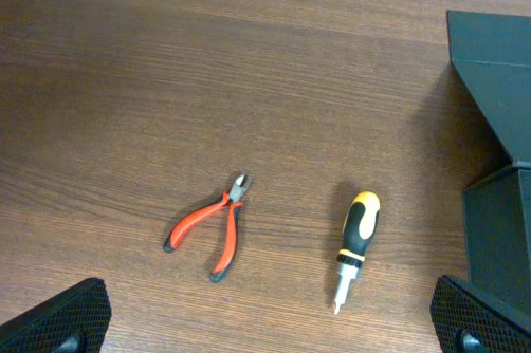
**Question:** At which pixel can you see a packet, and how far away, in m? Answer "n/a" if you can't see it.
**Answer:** n/a

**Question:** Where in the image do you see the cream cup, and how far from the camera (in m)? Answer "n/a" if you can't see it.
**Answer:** n/a

**Question:** Does reaching the screwdriver at (353, 242) mean moving the hand left or right? Tell me briefly. Answer "n/a" if you can't see it.
**Answer:** Hmm, right.

